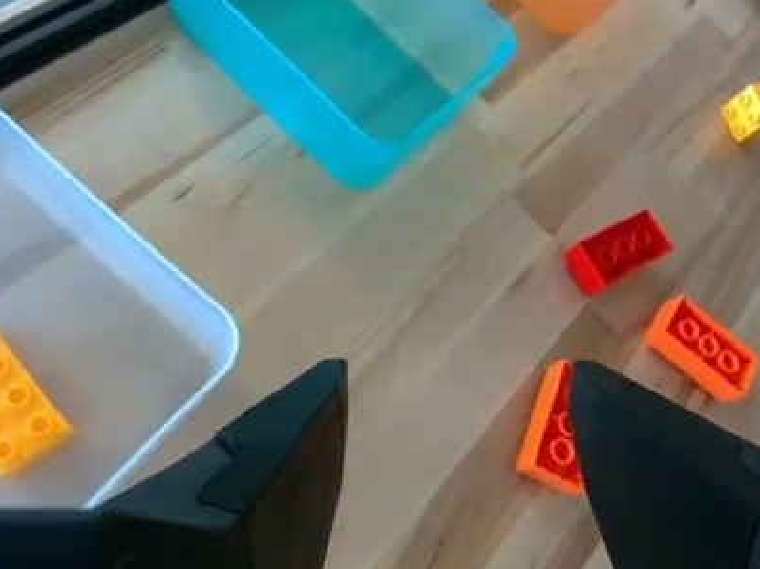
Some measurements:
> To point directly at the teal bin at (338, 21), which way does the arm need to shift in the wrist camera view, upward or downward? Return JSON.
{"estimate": "up"}
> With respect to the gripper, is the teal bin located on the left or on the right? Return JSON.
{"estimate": "left"}
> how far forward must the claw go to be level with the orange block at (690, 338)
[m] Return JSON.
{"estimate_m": 0.249}
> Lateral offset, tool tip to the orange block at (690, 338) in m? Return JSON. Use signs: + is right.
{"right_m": 0.160}
